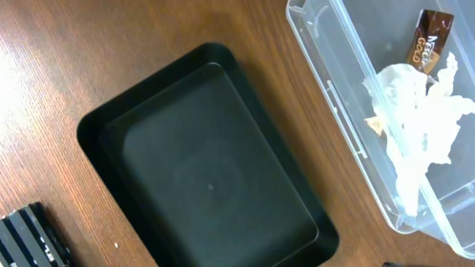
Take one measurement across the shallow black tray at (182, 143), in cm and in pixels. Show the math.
Actual size ≈ 19.7 cm
Opposite edges: (136, 230), (282, 141)
Size in the image = √((282 − 136)² + (230 − 141)²) = 171 px
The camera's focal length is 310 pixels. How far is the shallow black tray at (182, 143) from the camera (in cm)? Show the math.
Distance = focal length × actual size / size in the image = 310 × 19.7 / 171 = 35.7 cm
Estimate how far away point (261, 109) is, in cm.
34.9
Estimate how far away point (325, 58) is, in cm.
36.6
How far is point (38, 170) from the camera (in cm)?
35.7
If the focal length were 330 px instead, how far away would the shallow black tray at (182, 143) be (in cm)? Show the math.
Distance = focal length × actual size / size in the image = 330 × 19.7 / 171 = 38.0 cm
